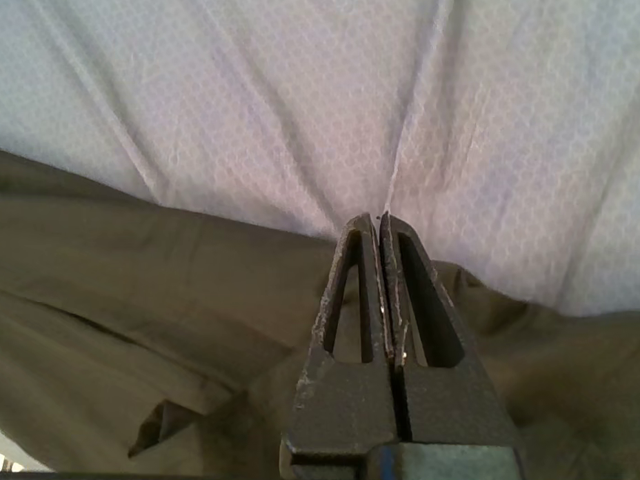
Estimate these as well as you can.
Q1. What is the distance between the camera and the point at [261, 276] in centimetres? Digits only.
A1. 25

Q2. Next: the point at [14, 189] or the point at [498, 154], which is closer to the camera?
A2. point at [498, 154]

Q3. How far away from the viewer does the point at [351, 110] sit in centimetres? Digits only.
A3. 28

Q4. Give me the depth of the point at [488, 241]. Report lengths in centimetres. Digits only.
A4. 25

